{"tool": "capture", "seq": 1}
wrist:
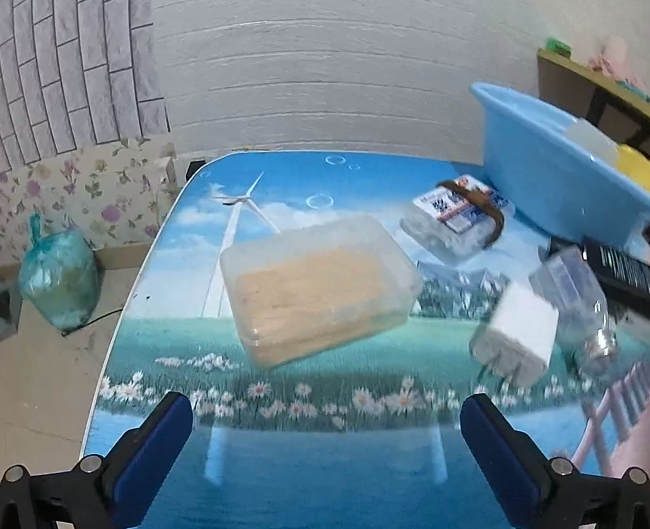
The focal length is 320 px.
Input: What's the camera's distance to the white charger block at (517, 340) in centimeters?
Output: 13.1 centimeters.
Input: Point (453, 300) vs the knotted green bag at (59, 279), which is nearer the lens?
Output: Point (453, 300).
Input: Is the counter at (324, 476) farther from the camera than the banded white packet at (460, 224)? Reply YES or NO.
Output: NO.
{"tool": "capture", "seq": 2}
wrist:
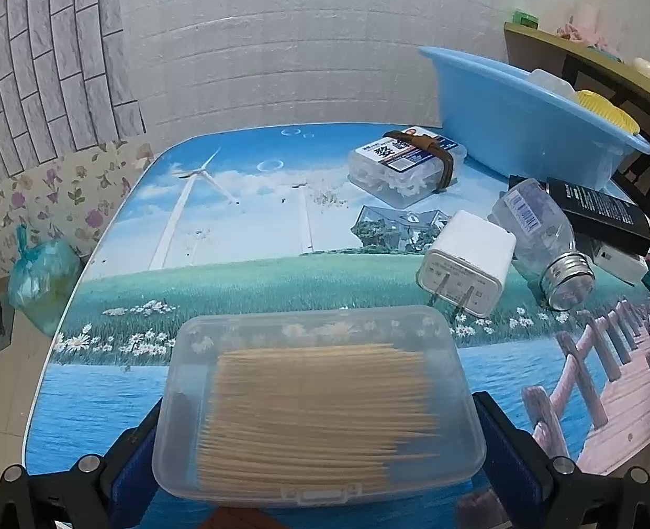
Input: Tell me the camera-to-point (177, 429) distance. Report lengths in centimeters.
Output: 8.2 centimeters.
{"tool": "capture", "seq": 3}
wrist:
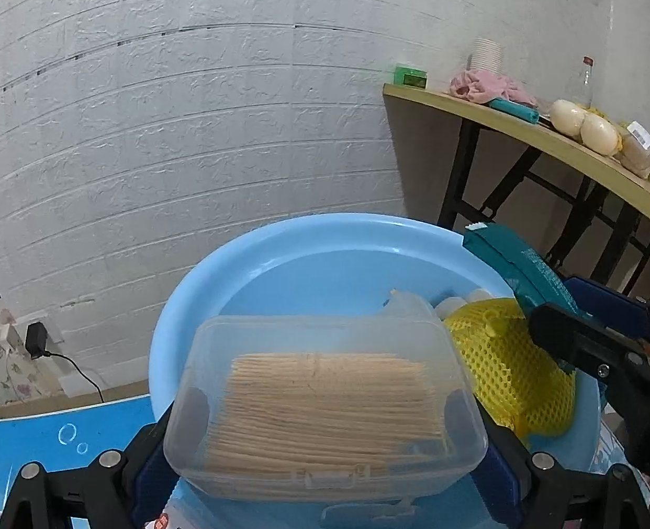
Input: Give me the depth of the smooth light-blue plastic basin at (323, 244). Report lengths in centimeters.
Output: 25.8 centimeters.
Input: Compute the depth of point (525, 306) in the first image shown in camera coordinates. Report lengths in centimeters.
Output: 14.7 centimeters.
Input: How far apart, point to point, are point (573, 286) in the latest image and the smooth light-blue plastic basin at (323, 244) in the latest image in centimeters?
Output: 18.4 centimeters.
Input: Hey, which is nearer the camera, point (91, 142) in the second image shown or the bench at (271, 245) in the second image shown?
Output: The bench at (271, 245) in the second image shown.
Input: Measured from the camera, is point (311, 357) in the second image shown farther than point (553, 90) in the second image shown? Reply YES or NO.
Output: NO.
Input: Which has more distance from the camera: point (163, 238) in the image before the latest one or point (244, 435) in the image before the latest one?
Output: Point (163, 238) in the image before the latest one.
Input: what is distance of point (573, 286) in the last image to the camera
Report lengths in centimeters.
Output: 13.1 centimeters.
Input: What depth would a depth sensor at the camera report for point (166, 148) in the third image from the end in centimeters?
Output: 70.1 centimeters.
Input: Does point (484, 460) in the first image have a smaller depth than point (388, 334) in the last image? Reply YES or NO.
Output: YES.
